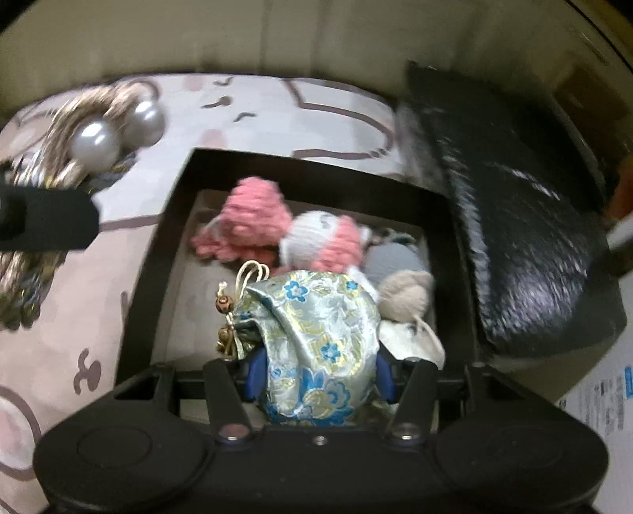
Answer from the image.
Prompt: Let me know the depth of the spot at 177,293.
Response: around 198 millimeters

Prompt: How long would a straight line from the spot at 107,172 to the spot at 486,326 be?
Response: around 360 millimeters

Prompt: camera to the spot at 476,136 distance pls
Response: around 239 millimeters

Prompt: How far from the camera would you say the spot at 550,204 is?
Response: around 218 millimeters

Prompt: Which is the far one, the spot at 486,326 or the spot at 107,172?
Response: the spot at 107,172

Prompt: The spot at 414,111 vs the spot at 556,246, which is nearer the lens?
Response: the spot at 556,246

